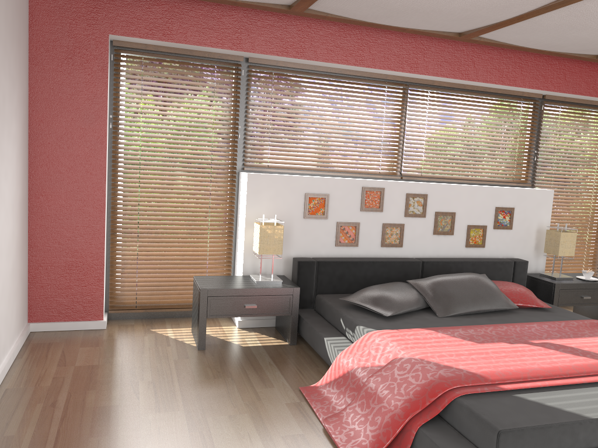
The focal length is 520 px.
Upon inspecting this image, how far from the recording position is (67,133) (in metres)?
3.58

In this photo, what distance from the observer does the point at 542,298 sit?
451 cm

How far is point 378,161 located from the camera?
14.8 ft

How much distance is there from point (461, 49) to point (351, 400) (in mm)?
3183

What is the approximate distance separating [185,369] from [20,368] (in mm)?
947

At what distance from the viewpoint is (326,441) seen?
244cm

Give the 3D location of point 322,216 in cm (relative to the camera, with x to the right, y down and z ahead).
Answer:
(19, -6, 412)

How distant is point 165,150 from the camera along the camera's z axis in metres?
3.97

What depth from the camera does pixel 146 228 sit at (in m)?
3.98

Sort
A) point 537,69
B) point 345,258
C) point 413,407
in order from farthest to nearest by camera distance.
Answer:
point 537,69 → point 345,258 → point 413,407

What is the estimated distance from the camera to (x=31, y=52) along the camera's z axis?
3.45 metres

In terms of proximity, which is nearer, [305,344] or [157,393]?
[157,393]

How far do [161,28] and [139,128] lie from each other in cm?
75

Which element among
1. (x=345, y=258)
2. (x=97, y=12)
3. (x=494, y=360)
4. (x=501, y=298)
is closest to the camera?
(x=494, y=360)

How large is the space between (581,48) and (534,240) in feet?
5.57

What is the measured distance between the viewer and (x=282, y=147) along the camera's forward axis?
4.30m

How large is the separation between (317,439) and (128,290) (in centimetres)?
216

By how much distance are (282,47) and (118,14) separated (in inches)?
47.0

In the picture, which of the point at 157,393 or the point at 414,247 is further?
the point at 414,247

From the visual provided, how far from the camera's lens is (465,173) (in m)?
4.82

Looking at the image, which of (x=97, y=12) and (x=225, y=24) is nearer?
(x=97, y=12)

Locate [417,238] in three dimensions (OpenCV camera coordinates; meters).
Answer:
(1.01, 0.12, 4.42)

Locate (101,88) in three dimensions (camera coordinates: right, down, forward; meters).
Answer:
(-1.38, -0.95, 3.61)
